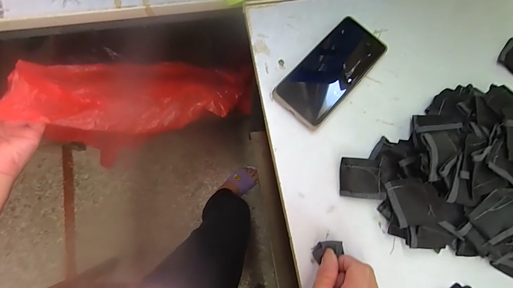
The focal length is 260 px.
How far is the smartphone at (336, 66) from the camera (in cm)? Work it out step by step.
Opposite edges: (367, 30), (291, 113)
Actual size across the view ≈ 15.1 cm
Size in pixels = √((367 − 291)² + (113 − 30)²) = 113 px
Depth = focal length × actual size / size in pixels = 260 × 15.1 / 113 = 34.7 cm
